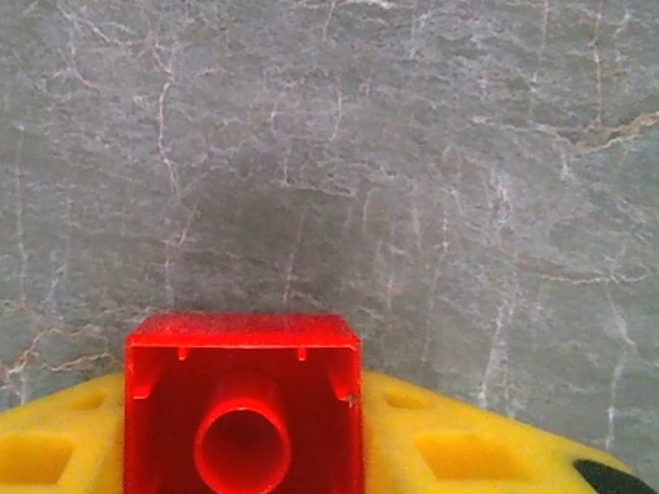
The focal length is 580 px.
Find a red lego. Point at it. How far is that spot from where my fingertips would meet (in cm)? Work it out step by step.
Where the fingertips would meet: pixel (247, 399), depth ≈ 9.3 cm
Red lego: pixel (244, 422), depth ≈ 7.9 cm
Forward = object depth - fingertip depth = 7.9 - 9.3 = -1.4 cm
Right of the fingertips ≈ 0.0 cm
Down from the fingertips ≈ -0.2 cm
Distance = sqrt(forward^2 + right^2 + down^2) = sqrt((-1.4)^2 + 0.0^2 + (-0.2)^2) = 1.4 cm
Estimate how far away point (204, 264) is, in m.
0.100
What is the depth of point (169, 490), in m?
0.081
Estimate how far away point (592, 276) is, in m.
0.097
